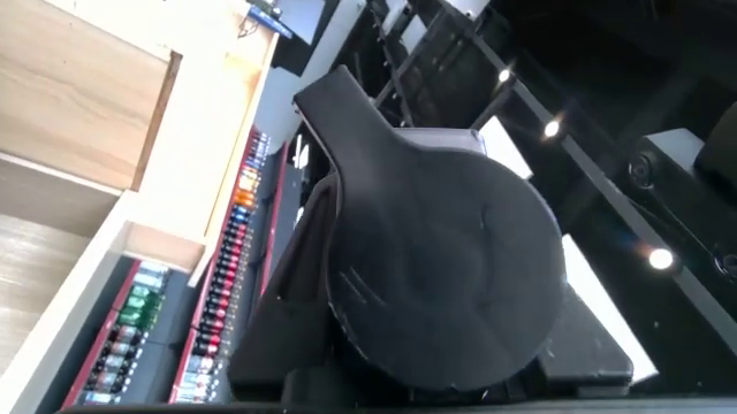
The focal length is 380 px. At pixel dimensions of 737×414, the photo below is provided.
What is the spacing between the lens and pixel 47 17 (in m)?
0.552

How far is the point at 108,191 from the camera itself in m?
0.733

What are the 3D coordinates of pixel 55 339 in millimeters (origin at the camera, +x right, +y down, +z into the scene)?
(-430, 187, 511)

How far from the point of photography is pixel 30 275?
27.41 inches

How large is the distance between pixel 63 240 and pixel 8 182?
0.145 meters

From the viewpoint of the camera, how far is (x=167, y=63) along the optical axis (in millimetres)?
612

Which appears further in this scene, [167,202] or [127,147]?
[167,202]

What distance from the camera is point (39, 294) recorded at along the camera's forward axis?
26.95 inches

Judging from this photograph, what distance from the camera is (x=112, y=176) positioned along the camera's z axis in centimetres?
72.6

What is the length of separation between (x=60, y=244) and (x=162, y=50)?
0.476 metres

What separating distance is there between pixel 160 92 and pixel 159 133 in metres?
0.082

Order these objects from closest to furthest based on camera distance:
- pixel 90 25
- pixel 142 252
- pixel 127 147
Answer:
pixel 90 25
pixel 127 147
pixel 142 252

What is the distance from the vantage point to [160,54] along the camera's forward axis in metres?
0.602

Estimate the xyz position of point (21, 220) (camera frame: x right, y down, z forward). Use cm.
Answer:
(-70.2, 3.2, 75.2)

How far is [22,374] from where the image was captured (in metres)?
0.449

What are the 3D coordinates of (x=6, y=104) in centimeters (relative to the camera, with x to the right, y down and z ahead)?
(-60.4, -16.8, 62.1)

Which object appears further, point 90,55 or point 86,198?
point 86,198

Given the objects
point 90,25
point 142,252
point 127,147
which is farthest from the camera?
point 142,252

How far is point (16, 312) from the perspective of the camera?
2.135 ft

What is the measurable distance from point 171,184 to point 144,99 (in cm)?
43.1

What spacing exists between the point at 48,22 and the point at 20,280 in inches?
18.17

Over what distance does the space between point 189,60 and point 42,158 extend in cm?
34.2

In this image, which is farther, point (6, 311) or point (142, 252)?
point (142, 252)
